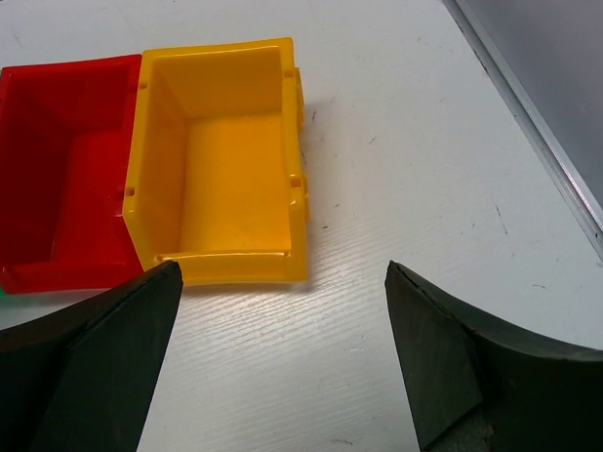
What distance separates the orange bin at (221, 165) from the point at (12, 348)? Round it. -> 29 centimeters.
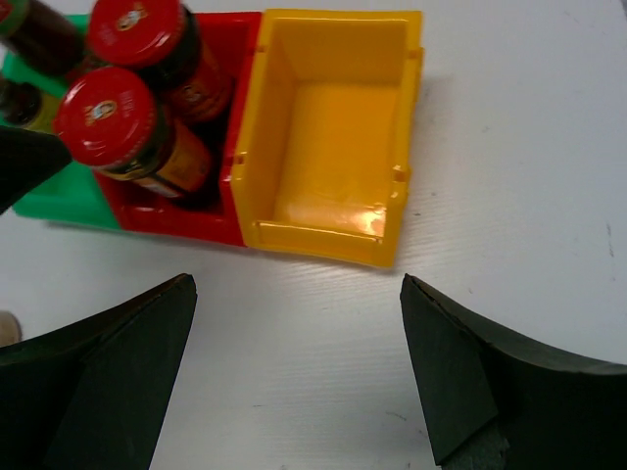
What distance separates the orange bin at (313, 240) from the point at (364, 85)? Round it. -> 16 centimeters.
